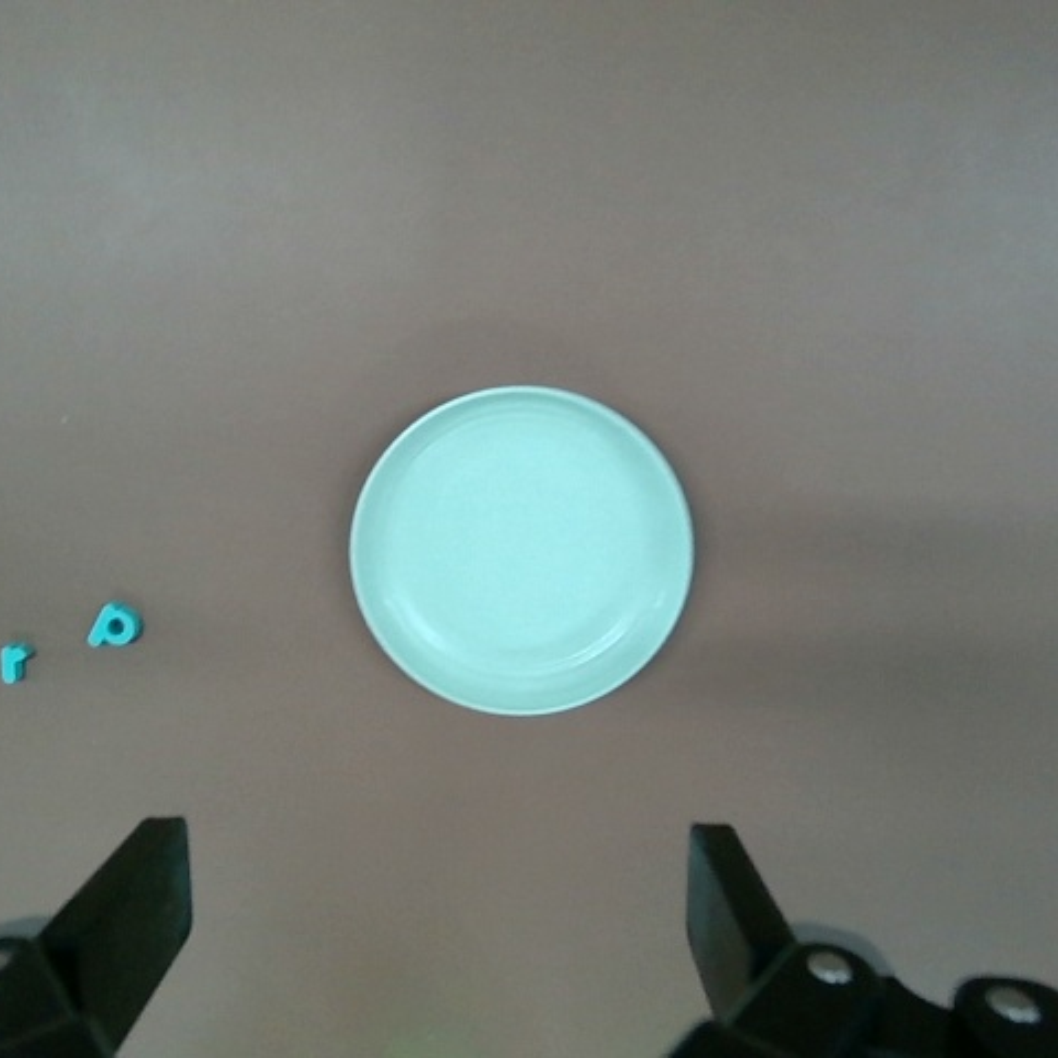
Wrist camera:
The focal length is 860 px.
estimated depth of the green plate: 51.2cm.
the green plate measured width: 20.0cm.
